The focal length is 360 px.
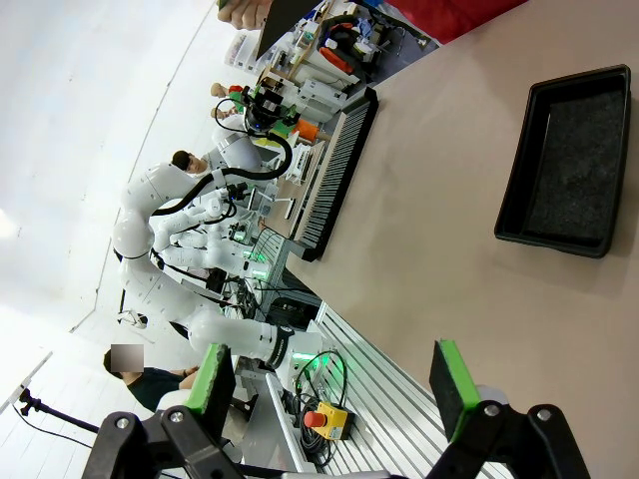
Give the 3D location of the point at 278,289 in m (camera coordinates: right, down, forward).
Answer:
(-0.255, 0.248, 2.097)

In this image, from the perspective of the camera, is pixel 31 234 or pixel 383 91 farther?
pixel 31 234

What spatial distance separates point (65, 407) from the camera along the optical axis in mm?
2558

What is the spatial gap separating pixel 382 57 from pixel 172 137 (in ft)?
10.72

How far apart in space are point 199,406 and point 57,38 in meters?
6.48

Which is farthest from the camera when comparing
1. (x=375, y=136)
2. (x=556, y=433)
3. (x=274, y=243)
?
(x=274, y=243)

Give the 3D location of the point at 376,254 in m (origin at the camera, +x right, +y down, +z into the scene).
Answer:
(0.100, 0.013, 0.641)

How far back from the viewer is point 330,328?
3.484 ft

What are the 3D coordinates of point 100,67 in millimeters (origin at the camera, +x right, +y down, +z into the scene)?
(-3376, -2755, 4266)

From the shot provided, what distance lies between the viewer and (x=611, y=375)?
0.20 meters

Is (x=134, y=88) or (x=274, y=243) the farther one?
(x=134, y=88)

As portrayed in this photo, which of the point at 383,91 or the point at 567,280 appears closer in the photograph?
the point at 567,280

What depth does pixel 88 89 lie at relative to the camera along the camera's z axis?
4282 mm

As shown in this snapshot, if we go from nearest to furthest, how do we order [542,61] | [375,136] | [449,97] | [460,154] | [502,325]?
[502,325]
[542,61]
[460,154]
[449,97]
[375,136]

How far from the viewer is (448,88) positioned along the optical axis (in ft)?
1.89

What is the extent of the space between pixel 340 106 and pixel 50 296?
557.1cm

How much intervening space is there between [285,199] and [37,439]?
2.86 metres

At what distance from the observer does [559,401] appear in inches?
9.26

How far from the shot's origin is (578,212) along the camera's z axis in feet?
0.87

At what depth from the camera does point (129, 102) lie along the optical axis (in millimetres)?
4599

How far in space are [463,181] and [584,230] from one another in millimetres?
229

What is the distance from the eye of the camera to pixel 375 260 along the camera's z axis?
0.64m

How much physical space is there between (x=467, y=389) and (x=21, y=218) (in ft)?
20.97
